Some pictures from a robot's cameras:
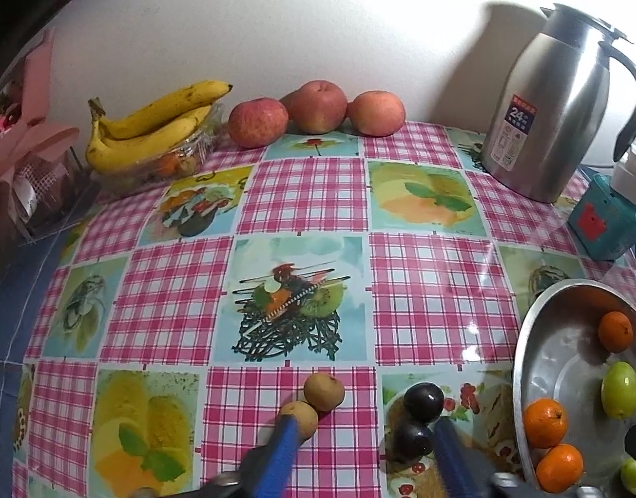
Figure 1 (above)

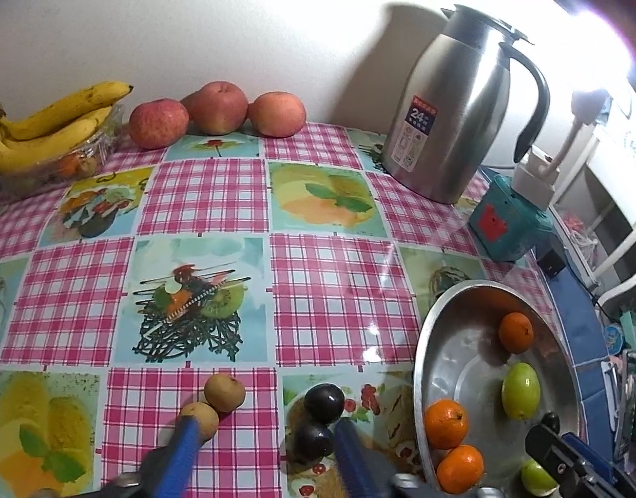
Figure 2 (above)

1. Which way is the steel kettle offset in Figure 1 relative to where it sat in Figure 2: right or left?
Right
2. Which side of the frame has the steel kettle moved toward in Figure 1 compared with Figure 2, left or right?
Right
